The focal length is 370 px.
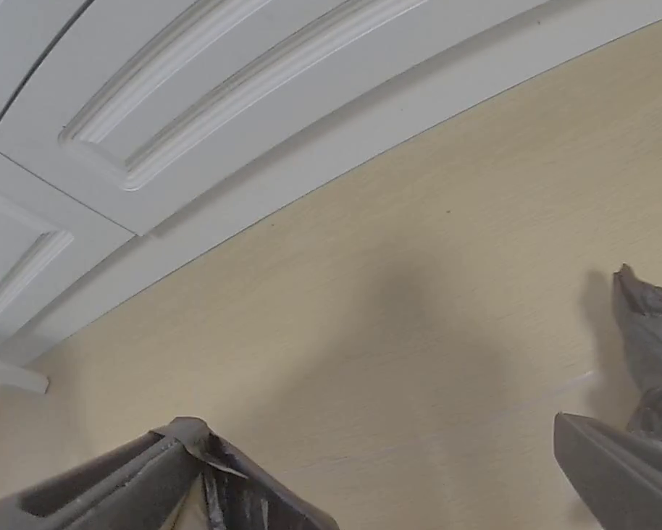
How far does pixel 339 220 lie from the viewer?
35.7 centimetres

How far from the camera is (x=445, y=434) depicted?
235mm

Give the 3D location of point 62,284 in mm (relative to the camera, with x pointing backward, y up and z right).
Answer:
(-435, -29, -347)

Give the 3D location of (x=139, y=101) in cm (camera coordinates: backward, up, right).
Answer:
(-25.9, 12.3, -15.0)

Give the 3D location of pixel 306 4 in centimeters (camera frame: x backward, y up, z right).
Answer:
(-21.8, 17.3, -2.0)

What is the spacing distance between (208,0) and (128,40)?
0.208 feet

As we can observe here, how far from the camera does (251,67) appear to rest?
255mm

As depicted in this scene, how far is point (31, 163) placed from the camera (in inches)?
11.11

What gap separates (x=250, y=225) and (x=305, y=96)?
0.181 m

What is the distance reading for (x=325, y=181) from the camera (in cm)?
38.1

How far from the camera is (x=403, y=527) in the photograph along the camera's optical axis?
0.225m

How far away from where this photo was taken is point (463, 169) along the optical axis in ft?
1.000

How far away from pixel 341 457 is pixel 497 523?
0.395 feet

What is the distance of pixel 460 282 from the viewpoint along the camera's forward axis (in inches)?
10.65

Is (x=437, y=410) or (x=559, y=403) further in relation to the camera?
(x=437, y=410)

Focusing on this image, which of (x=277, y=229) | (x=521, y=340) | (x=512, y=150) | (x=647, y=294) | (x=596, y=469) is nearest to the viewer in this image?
(x=596, y=469)

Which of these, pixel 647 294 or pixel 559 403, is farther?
pixel 559 403

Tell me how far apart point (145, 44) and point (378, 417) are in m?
0.312

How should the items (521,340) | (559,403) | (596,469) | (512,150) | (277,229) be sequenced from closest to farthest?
(596,469) → (559,403) → (521,340) → (512,150) → (277,229)

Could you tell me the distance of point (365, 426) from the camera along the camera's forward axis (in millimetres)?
268

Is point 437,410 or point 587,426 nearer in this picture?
point 587,426

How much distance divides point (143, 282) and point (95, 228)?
0.130 meters

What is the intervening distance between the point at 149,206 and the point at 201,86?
0.147 metres
